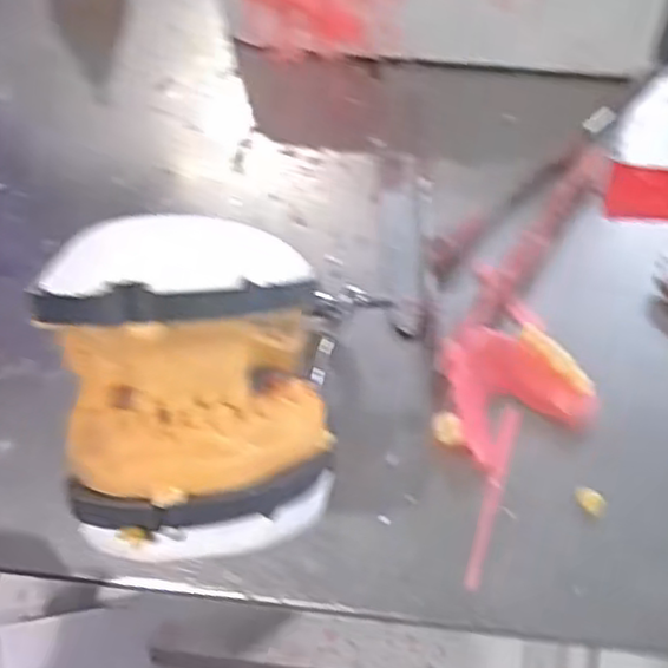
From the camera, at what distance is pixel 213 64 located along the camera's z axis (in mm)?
381

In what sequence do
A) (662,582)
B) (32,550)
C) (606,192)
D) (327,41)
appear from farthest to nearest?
(327,41)
(606,192)
(32,550)
(662,582)

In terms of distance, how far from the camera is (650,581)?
0.258m

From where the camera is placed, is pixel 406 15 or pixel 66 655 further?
pixel 66 655

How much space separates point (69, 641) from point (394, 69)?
12.56 inches

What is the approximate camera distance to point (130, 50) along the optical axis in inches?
15.37

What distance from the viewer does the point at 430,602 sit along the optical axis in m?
0.265

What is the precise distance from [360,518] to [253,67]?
208mm

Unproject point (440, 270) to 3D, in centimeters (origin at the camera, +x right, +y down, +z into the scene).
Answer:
(4.3, -2.3, 31.7)

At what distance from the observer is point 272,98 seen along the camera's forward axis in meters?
0.366

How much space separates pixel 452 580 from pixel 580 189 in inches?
6.55

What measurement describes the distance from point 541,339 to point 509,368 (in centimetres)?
1.6

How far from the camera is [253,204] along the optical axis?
34.7 cm

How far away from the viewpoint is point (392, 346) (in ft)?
1.013

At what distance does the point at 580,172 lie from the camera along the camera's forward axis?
1.080 feet

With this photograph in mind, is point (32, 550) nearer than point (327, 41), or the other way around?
point (32, 550)

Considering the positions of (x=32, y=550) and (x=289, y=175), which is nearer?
(x=32, y=550)

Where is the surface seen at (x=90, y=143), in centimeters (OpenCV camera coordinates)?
(-9.8, -7.5, 36.4)

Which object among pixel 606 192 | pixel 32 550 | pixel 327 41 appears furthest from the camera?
pixel 327 41

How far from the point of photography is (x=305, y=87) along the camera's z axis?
1.207 ft

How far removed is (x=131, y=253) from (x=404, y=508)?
0.128m

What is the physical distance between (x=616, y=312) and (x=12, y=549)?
0.241 metres

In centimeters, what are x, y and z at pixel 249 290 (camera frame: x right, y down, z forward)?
(-1.9, -0.9, 20.0)
